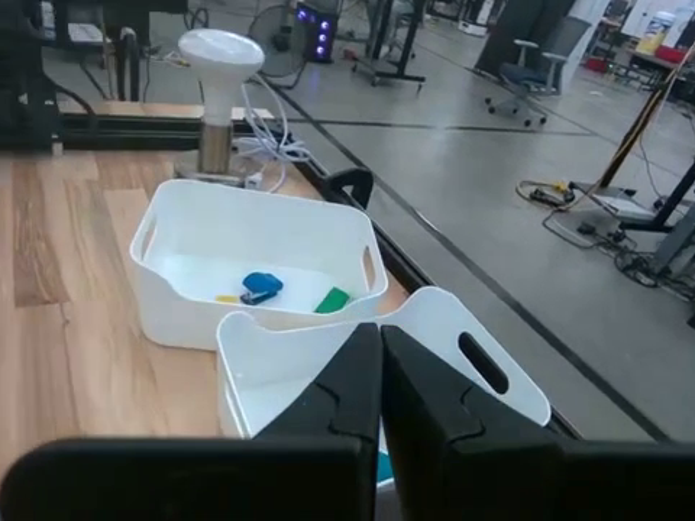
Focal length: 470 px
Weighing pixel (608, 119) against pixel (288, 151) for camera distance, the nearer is pixel (288, 151).
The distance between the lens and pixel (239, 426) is 0.26 m.
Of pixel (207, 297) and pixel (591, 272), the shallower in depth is pixel (207, 297).
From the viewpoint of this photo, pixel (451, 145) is 4.03 m away.
